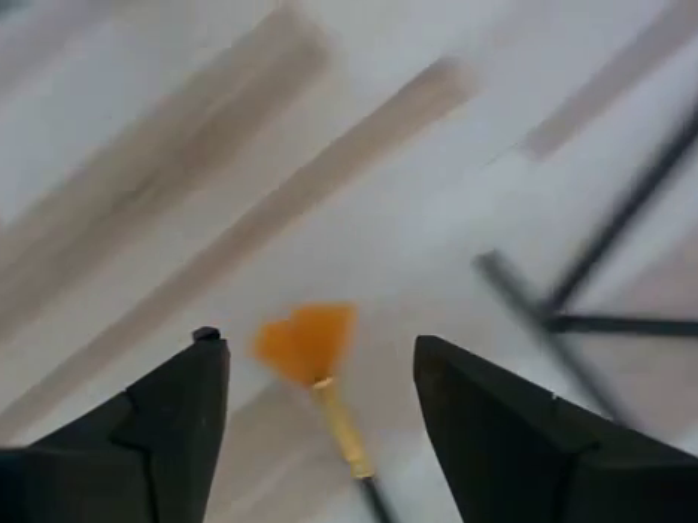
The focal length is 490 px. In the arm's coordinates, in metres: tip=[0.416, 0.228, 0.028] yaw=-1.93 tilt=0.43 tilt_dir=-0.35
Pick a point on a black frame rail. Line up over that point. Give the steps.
Black frame rail: at (545, 315)
Where the gripper would land: (315, 341)
Gap right in the image ~ 0.068 m
Gap up in the image ~ 0.009 m
Image right, in the arm's axes = (cos(yaw), sin(yaw)) = (cos(-1.93), sin(-1.93)) = (-0.352, -0.936)
Image up, in the arm's axes = (-sin(yaw), cos(yaw)) = (0.936, -0.352)
Move = gap right * image right + gap up * image up = 0.068 * (-0.352, -0.936) + 0.009 * (0.936, -0.352) = (-0.016, -0.067) m
Target = tip + move = (0.416, 0.228) + (-0.016, -0.067) = (0.400, 0.161) m
Distance to move = sqrt((-0.016)**2 + (-0.067)**2) = 0.069 m
Lined up to begin with (within 0.02 m)? 0.069 >= 0.02, so no
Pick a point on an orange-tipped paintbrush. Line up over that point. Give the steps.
Orange-tipped paintbrush: at (303, 341)
Where the gripper would land: (315, 341)
Gap right in the image ~ -0.004 m
Gap up in the image ~ 0.000 m
Image right, in the arm's axes = (cos(yaw), sin(yaw)) = (cos(-1.93), sin(-1.93)) = (-0.352, -0.936)
Image up, in the arm's axes = (-sin(yaw), cos(yaw)) = (0.936, -0.352)
Move = gap right * image right + gap up * image up = -0.004 * (-0.352, -0.936) + 0.000 * (0.936, -0.352) = (0.001, 0.004) m
Target = tip + move = (0.416, 0.228) + (0.001, 0.004) = (0.417, 0.232) m
Distance to move = sqrt(0.001**2 + 0.004**2) = 0.004 m
Lined up to begin with (within 0.02 m)? 0.004 < 0.02, so yes
